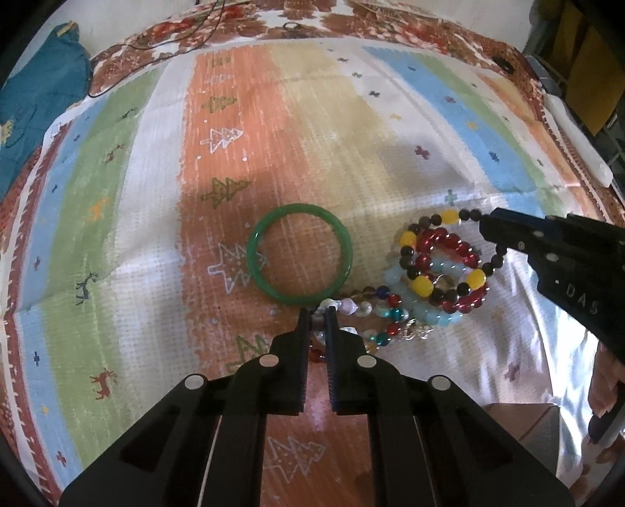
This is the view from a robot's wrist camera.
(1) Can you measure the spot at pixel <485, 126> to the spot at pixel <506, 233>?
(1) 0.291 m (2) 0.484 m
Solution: 1
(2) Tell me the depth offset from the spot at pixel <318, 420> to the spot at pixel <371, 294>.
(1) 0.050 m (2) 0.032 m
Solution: 2
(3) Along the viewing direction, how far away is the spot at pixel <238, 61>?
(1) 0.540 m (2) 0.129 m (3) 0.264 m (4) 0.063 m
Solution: 3
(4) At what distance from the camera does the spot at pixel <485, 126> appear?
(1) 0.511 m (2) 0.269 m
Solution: 2
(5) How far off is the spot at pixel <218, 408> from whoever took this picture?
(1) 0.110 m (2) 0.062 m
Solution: 2
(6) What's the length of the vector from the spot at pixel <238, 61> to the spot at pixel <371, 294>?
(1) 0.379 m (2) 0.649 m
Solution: 1
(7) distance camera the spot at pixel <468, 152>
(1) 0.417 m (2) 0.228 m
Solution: 2
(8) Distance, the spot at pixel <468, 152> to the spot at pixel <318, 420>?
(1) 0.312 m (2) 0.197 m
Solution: 1
